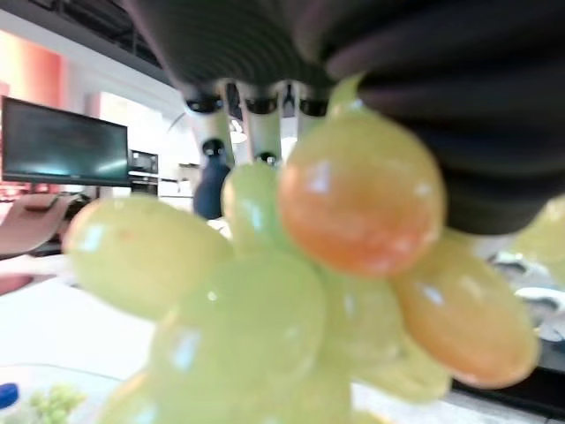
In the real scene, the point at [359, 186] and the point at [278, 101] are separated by 6.6 cm, point to point.
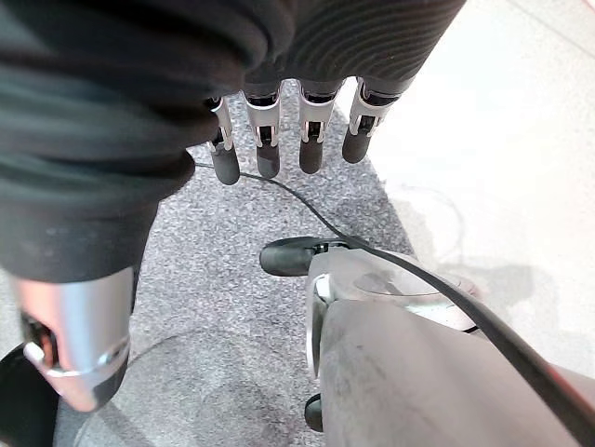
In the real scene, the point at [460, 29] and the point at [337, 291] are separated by 61.4 cm, point to point.
